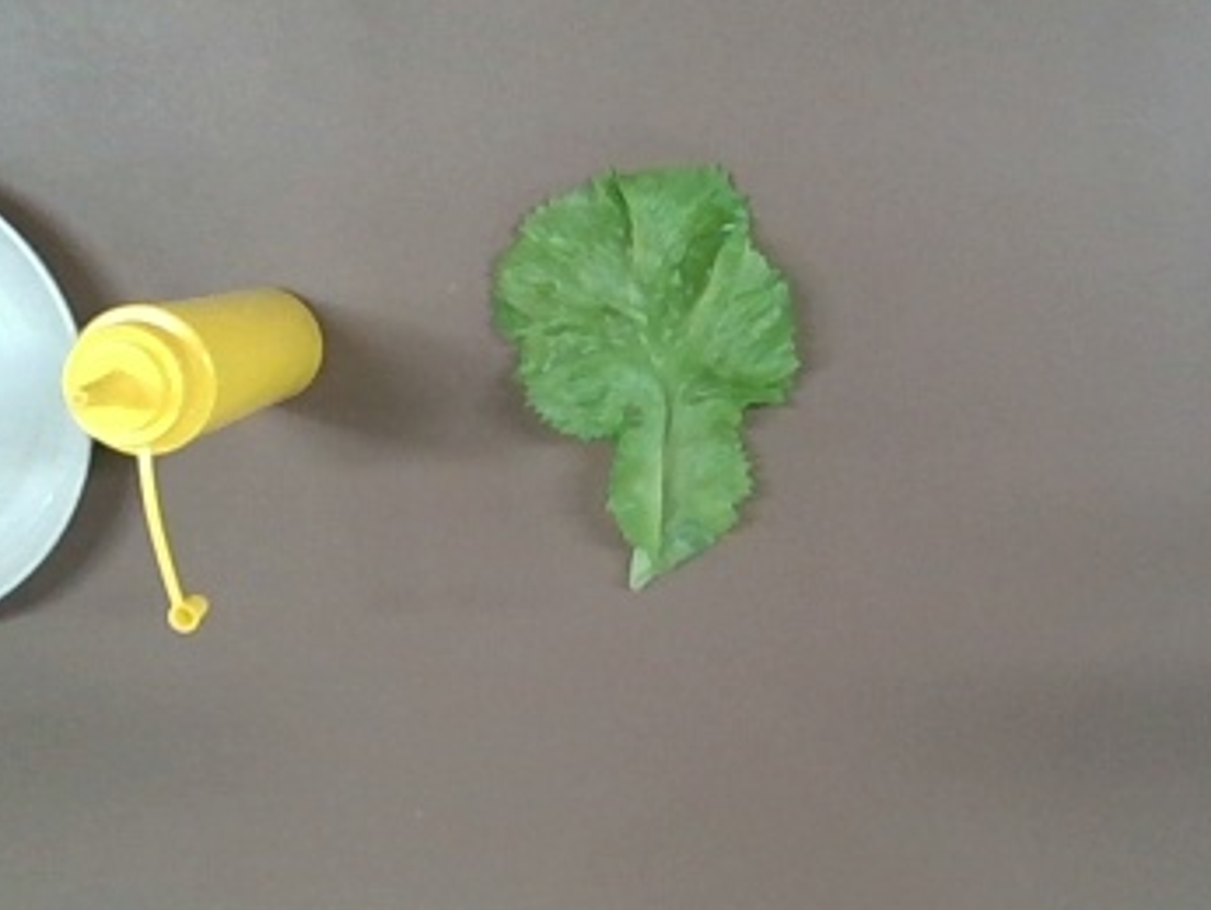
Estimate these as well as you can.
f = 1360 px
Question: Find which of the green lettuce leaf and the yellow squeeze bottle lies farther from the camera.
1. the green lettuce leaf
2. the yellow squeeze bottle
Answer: 1. the green lettuce leaf

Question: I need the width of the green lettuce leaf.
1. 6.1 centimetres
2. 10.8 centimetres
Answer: 2. 10.8 centimetres

